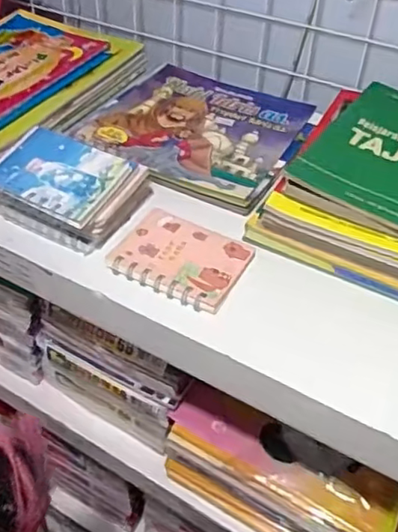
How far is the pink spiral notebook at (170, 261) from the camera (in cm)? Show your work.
Opposite edges: (125, 234), (235, 284)
Actual span ≈ 10.1 cm
Apparent span = √((235 − 125)² + (284 − 234)²) = 121 px
Focal length ≈ 590 px
Depth = focal length × actual span / apparent span = 590 × 10.1 / 121 = 49.2 cm
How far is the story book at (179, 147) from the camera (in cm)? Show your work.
Opposite edges: (76, 126), (265, 192)
Actual span ≈ 21.2 cm
Apparent span = √((265 − 76)² + (192 − 126)²) = 200 px
Depth = focal length × actual span / apparent span = 590 × 21.2 / 200 = 62.5 cm
